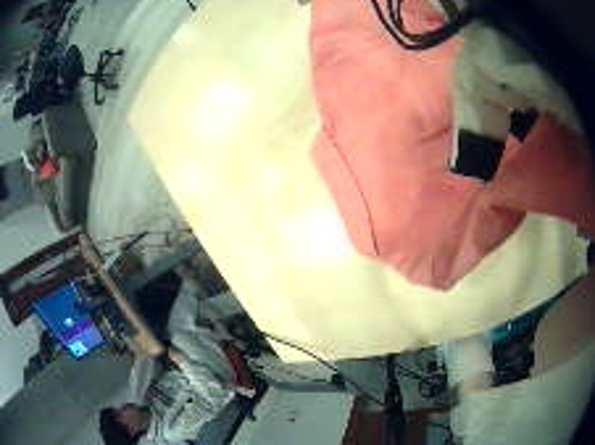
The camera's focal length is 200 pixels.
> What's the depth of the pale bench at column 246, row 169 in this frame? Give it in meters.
0.325 meters.
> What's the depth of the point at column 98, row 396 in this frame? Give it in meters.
0.805 meters.
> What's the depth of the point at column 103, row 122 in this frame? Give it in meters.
1.482 meters.
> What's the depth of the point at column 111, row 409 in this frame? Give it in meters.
0.399 meters.
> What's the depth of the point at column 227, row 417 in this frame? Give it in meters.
0.770 meters.
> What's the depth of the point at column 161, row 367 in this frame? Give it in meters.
0.803 meters.
